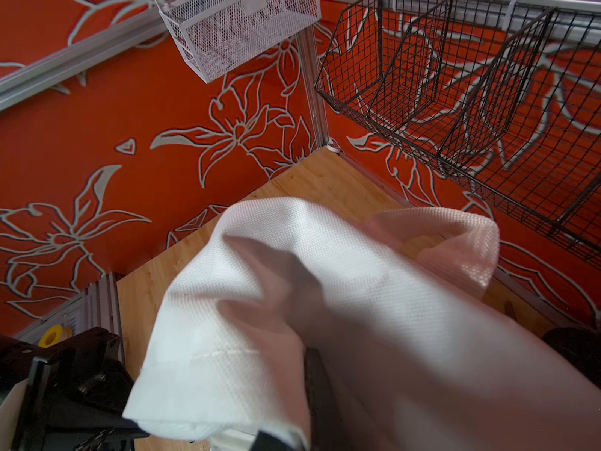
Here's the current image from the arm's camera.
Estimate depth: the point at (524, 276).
~0.467 m

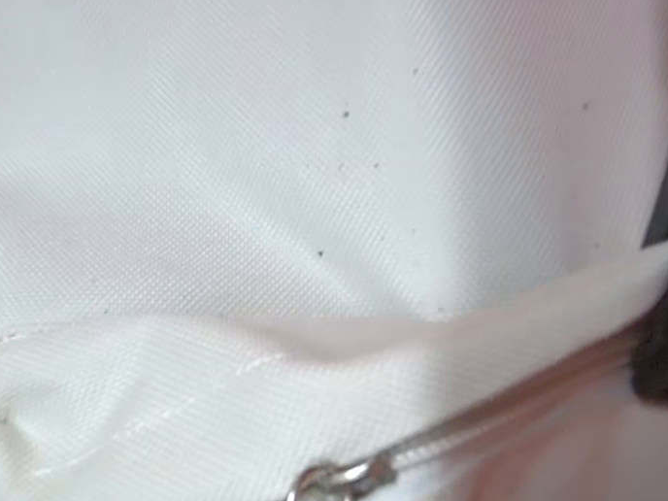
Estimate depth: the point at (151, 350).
~0.103 m

